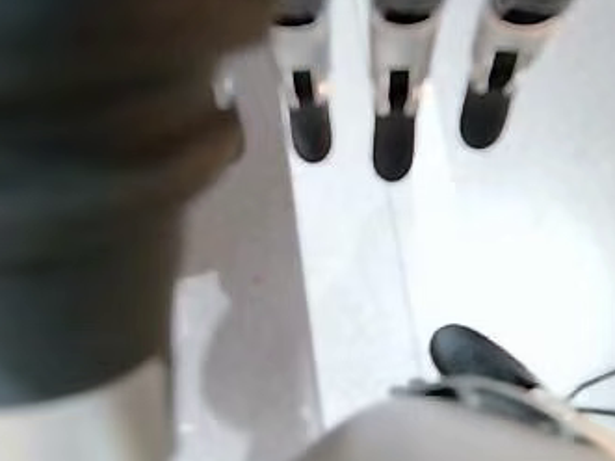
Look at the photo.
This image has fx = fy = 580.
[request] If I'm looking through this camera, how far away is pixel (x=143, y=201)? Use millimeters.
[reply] around 64 millimeters
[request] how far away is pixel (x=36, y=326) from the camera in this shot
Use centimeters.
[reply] around 6.4 centimeters
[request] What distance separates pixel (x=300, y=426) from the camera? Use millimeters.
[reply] around 645 millimeters
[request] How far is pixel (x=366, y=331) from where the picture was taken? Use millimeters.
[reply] around 650 millimeters
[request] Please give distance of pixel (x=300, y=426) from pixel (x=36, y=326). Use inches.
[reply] around 24.4 inches
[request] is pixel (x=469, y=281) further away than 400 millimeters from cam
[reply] yes
